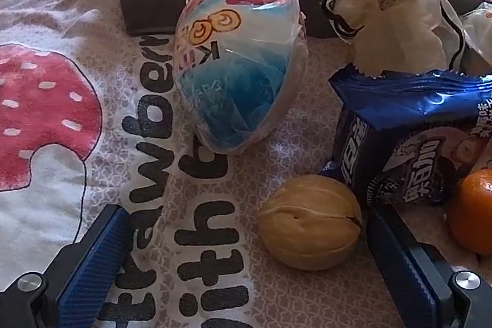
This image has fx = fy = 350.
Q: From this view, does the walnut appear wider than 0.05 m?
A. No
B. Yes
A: A. No
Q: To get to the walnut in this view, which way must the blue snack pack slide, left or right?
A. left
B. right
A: A. left
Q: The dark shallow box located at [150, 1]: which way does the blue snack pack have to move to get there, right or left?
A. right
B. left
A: B. left
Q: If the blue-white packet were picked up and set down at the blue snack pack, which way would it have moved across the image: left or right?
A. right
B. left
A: A. right
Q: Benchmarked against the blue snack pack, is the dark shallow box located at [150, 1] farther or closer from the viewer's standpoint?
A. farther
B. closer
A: A. farther
